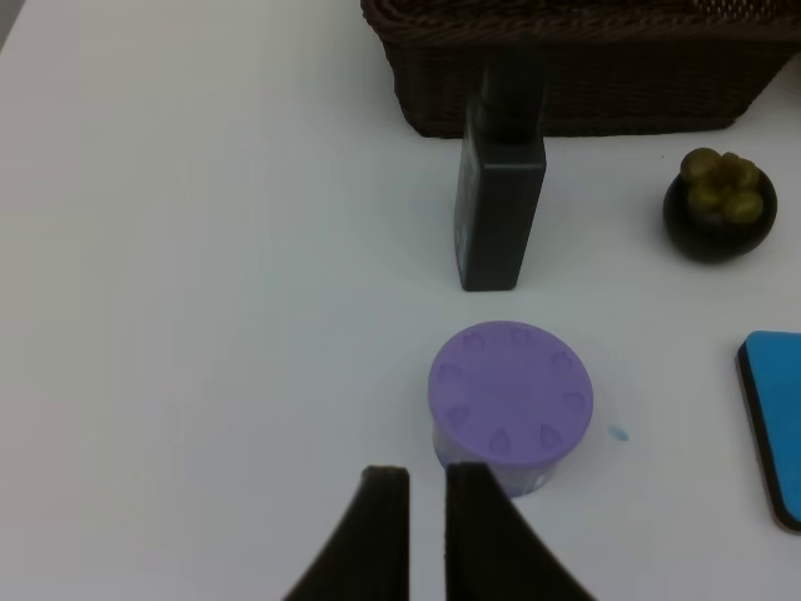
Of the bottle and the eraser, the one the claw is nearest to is the bottle.
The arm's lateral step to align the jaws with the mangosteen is 6.8 inches right.
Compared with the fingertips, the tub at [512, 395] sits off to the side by 1.8 inches right.
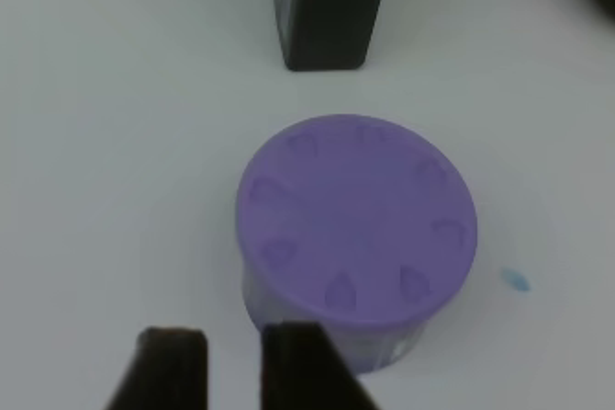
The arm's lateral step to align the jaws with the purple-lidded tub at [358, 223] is 1.8 inches right.
